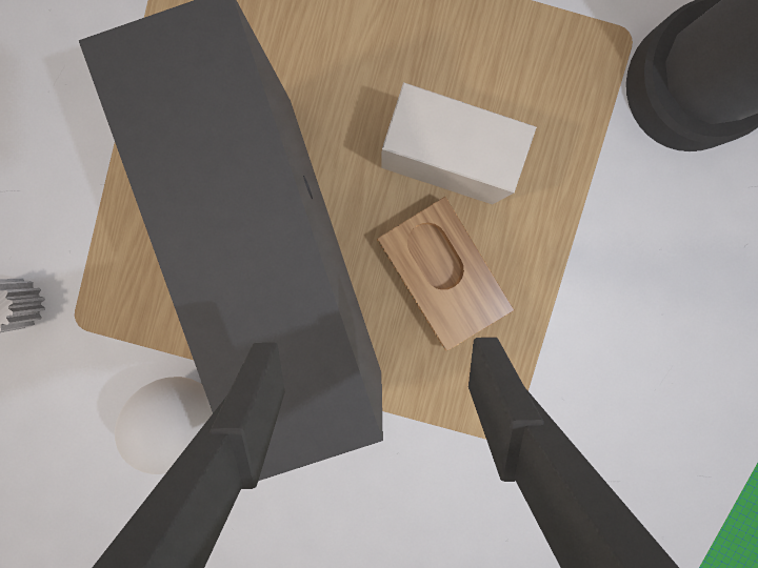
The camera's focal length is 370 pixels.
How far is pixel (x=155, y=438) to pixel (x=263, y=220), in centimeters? 14.4 centimetres.
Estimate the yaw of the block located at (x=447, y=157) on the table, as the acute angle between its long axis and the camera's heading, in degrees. 73 degrees.
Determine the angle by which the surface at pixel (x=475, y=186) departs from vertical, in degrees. 0 degrees.
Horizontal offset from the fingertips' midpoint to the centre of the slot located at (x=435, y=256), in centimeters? 5.3 centimetres.
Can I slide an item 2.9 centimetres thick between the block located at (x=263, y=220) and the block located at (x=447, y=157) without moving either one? Yes.
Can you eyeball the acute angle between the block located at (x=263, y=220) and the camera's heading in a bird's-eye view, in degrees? 19 degrees.
